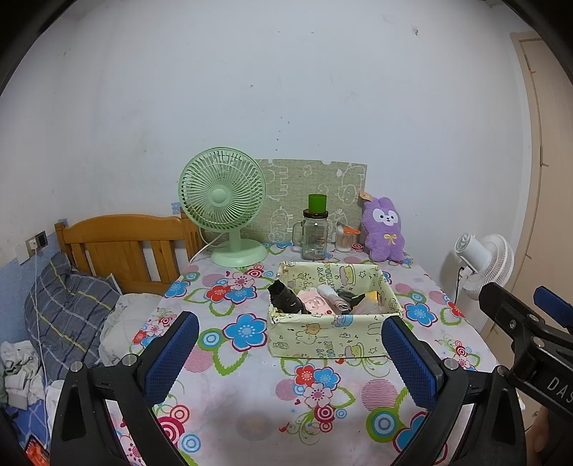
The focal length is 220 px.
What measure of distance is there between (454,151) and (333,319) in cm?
84.1

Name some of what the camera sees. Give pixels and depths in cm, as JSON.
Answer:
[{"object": "pale yellow cartoon-print fabric box", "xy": [330, 337], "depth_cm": 29.6}, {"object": "black roll", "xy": [287, 299], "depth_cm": 29.8}, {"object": "small cup", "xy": [346, 238], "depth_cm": 68.6}, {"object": "purple plush rabbit", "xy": [383, 229], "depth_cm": 63.4}, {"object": "green lid", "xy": [317, 204], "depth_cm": 59.5}, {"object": "green patterned board", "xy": [287, 194], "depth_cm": 71.5}]

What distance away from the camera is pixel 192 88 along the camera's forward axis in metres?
0.544

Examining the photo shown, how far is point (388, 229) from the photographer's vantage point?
2.077ft

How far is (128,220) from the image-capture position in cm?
69.5

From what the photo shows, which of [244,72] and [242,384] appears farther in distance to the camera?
[244,72]

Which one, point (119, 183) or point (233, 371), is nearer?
point (233, 371)

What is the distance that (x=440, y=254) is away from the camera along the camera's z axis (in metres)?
0.805

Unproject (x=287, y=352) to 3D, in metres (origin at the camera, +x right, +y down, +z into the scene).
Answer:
(-0.002, 0.155, 0.313)

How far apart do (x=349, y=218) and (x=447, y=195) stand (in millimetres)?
441

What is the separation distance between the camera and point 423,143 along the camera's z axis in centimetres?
62.5

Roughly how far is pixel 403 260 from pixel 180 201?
0.679m

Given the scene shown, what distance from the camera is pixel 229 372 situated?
29.5cm

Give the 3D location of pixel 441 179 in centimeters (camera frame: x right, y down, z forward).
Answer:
(59.5, -27.6, 67.7)

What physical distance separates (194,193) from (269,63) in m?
0.495

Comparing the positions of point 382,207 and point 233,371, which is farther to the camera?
point 382,207

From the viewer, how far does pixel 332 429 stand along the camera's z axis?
0.690 feet

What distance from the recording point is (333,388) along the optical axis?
0.882 ft
